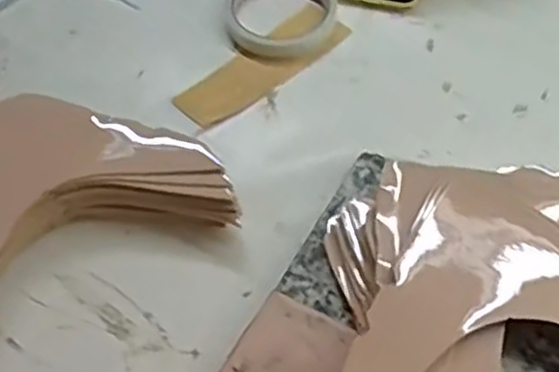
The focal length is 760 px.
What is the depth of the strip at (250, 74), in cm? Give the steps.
Edge pixels: (194, 123), (339, 22)
Physical span ≈ 13.8 cm
Span in pixels = √((339 − 194)² + (123 − 22)²) = 177 px
Distance = focal length × physical span / span in pixels = 760 × 13.8 / 177 = 59.3 cm
